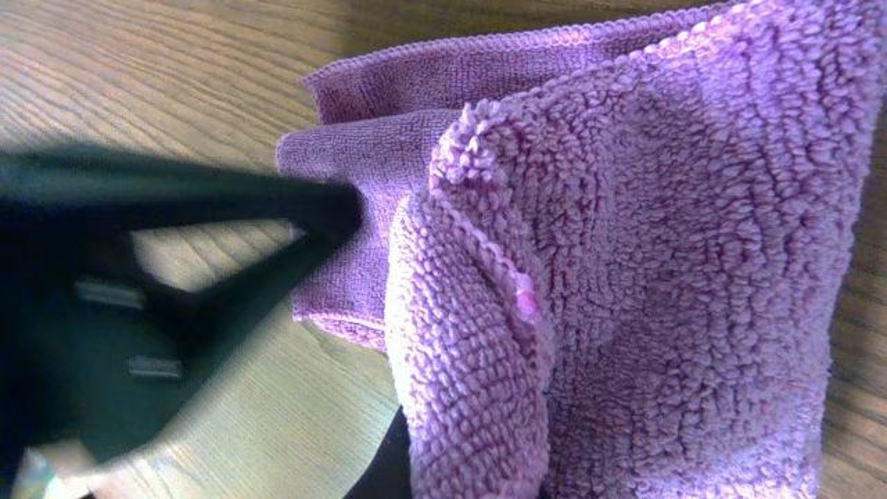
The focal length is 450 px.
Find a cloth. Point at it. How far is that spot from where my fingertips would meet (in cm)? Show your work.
Where the fingertips would meet: pixel (438, 412), depth ≈ 9.5 cm
Cloth: pixel (620, 234), depth ≈ 10.6 cm
Forward = object depth - fingertip depth = 10.6 - 9.5 = 1.1 cm
Right of the fingertips ≈ 4.3 cm
Down from the fingertips ≈ -3.8 cm
Total distance = sqrt(forward^2 + right^2 + down^2) = sqrt(1.1^2 + 4.3^2 + (-3.8)^2) = 5.8 cm
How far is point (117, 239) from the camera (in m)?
0.09
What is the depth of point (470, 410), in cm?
7.0
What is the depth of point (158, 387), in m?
0.10
